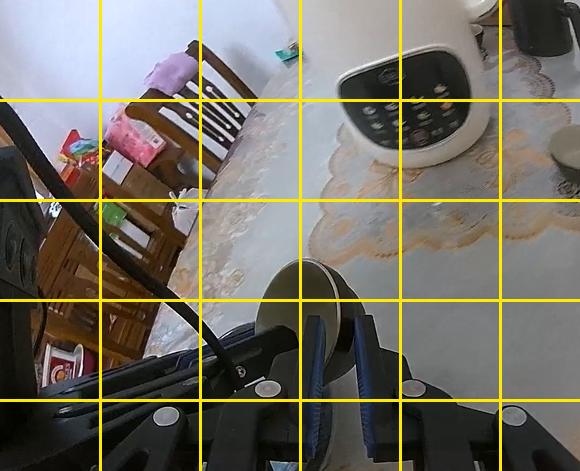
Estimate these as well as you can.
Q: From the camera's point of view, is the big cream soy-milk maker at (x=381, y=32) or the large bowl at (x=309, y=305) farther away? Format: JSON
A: {"value": "big cream soy-milk maker"}
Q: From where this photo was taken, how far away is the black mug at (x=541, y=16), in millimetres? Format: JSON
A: {"value_mm": 250}
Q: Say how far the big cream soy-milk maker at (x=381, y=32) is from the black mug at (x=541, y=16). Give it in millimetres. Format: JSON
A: {"value_mm": 276}
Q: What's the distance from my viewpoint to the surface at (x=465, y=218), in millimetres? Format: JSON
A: {"value_mm": 251}
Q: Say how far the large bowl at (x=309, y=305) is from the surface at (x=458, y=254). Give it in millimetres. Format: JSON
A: {"value_mm": 152}
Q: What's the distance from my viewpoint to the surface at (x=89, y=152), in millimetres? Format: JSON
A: {"value_mm": 1506}
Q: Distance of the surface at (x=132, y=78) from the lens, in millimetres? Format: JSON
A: {"value_mm": 1390}
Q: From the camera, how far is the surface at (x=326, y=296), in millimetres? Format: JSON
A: {"value_mm": 146}
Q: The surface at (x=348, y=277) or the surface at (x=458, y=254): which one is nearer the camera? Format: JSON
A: {"value": "surface at (x=458, y=254)"}
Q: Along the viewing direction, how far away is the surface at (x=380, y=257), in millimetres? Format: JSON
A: {"value_mm": 282}
